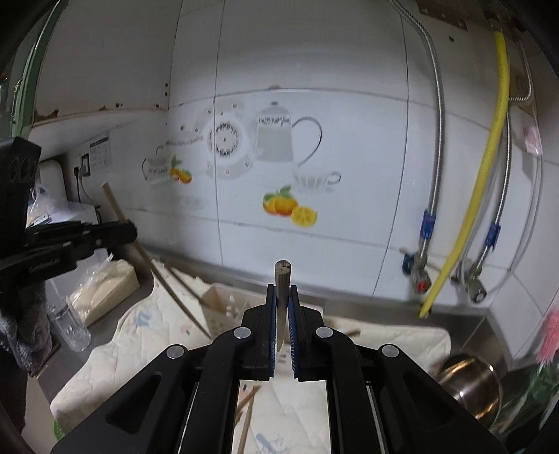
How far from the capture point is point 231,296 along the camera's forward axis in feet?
1.202

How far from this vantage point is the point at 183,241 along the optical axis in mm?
491

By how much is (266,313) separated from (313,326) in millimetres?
22

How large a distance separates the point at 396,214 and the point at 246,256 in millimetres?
302

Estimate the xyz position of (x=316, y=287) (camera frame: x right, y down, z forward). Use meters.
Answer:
(0.075, 0.100, 0.420)

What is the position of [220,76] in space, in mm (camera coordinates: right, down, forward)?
(-107, -296, 303)

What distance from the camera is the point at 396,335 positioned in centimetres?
36.2

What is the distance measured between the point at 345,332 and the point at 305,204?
26.7cm

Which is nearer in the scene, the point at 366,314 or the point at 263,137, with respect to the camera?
the point at 263,137

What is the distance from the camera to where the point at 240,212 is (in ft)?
1.337

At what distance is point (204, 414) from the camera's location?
0.041m

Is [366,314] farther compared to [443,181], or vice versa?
[366,314]

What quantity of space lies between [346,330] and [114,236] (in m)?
0.418

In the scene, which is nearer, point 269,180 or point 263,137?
point 263,137

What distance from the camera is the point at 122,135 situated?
0.421m

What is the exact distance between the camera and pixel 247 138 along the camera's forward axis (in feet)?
1.120

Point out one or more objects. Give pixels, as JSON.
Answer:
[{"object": "yellow hose", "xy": [489, 157]}]

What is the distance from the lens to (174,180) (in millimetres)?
425
